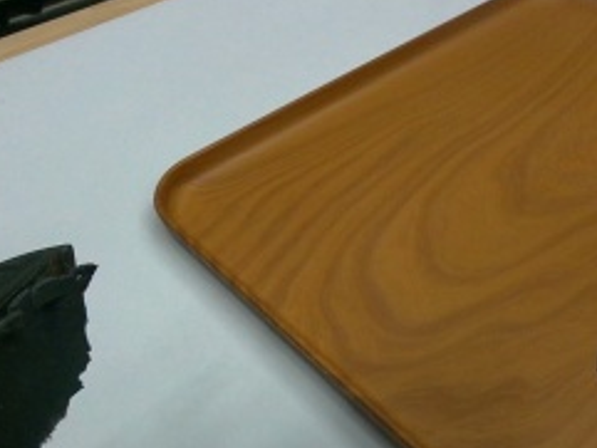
Give the pixel coordinates of the tray.
=> x=511, y=224
I need to know: is pixel x=333, y=246 nearer the camera than pixel x=281, y=417 is?
=> No.
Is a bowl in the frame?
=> No.
What depth does the camera see pixel x=514, y=90 at?
=> 0.329 m.
